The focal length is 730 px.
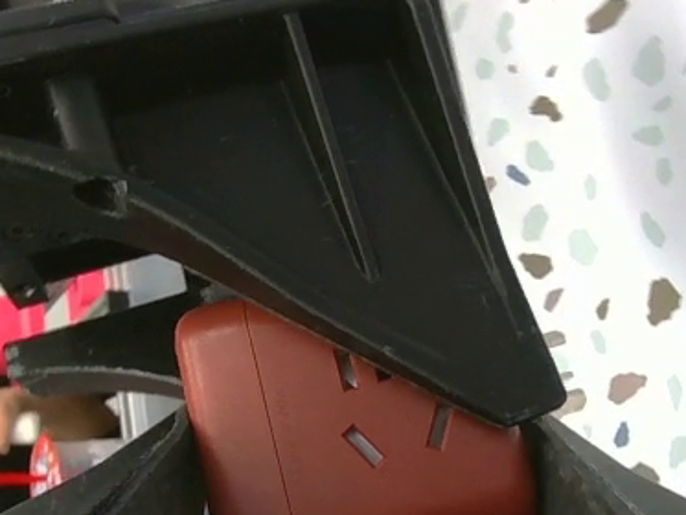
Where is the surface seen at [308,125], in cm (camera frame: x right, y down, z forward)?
(-0.6, -2.3, 13.1)

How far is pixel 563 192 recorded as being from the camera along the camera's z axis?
33.8cm

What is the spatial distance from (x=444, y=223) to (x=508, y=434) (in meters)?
0.039

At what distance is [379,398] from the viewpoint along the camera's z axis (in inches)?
4.96

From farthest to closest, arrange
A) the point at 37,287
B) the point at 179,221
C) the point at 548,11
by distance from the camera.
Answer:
the point at 548,11
the point at 37,287
the point at 179,221

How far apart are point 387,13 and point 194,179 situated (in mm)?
46

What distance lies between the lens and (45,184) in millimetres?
115

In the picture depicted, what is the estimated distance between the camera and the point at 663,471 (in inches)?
11.32

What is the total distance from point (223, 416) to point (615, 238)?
236mm

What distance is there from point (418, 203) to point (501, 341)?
2.8 centimetres

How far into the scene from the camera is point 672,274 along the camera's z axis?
290 millimetres

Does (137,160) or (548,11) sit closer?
(137,160)

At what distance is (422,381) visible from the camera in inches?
4.69

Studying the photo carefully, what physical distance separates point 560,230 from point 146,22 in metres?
0.257

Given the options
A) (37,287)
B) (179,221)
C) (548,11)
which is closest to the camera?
(179,221)

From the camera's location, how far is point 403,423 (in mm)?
125

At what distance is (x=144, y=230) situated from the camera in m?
0.121

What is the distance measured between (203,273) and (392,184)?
0.037 m

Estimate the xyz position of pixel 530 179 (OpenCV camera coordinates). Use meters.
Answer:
(0.091, -0.038, 0.354)

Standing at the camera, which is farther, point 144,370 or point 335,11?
point 144,370

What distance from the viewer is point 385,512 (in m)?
0.120

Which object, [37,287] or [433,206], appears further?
[37,287]

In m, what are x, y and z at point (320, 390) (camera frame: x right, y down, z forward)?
(-0.004, 0.024, 0.127)
